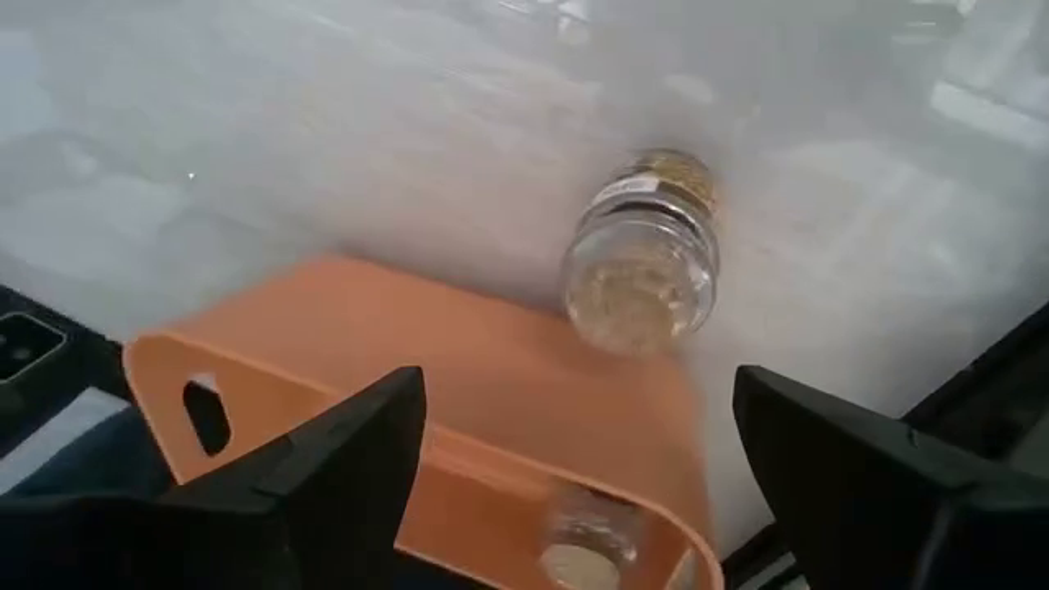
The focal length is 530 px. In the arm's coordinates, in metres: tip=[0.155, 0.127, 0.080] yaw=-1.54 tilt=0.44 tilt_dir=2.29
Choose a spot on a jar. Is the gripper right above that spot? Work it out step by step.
Jar: pixel (640, 267)
Going straight down, the gripper lands at: (612, 313)
Error right in the image: about 0.004 m
Error up in the image: about 0.012 m
Image right, in the arm's axes = (cos(yaw), sin(yaw)) = (cos(-1.54), sin(-1.54)) = (0.031, -1.000)
Image up, in the arm's axes = (-sin(yaw), cos(yaw)) = (1.000, 0.031)
Move = error right * image right + error up * image up = 0.004 * (0.031, -1.000) + 0.012 * (1.000, 0.031) = (0.012, -0.004) m
Goal = tip + move = (0.155, 0.127) + (0.012, -0.004) = (0.167, 0.123) m
Distance to move = sqrt(0.012^2 + (-0.004)^2) = 0.013 m
Lined up (within 0.02 m)? 0.013 < 0.02, so yes
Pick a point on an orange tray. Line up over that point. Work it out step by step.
Orange tray: pixel (554, 412)
Going straight down, the gripper lands at: (612, 313)
Error right in the image: about -0.014 m
Error up in the image: about -0.046 m
Image right, in the arm's axes = (cos(yaw), sin(yaw)) = (cos(-1.54), sin(-1.54)) = (0.031, -1.000)
Image up, in the arm's axes = (-sin(yaw), cos(yaw)) = (1.000, 0.031)
Move = error right * image right + error up * image up = -0.014 * (0.031, -1.000) + (-0.046) * (1.000, 0.031) = (-0.046, 0.013) m
Goal = tip + move = (0.155, 0.127) + (-0.046, 0.013) = (0.109, 0.140) m
Distance to move = sqrt((-0.046)^2 + 0.013^2) = 0.048 m
Lined up before moving (within 0.02 m)? 0.048 >= 0.02, so no
